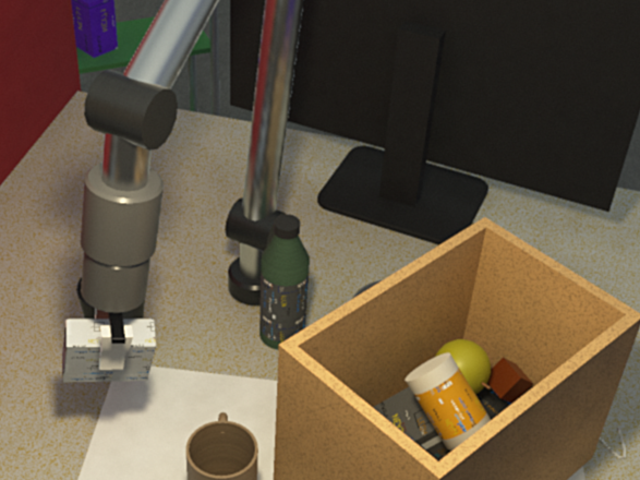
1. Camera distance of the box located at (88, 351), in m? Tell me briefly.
Its depth is about 0.99 m.
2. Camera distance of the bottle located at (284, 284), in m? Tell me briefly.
Maybe 1.18 m.
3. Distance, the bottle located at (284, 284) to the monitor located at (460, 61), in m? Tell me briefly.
0.39 m or so.
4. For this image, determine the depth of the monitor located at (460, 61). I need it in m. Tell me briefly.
Roughly 1.34 m from the viewpoint.
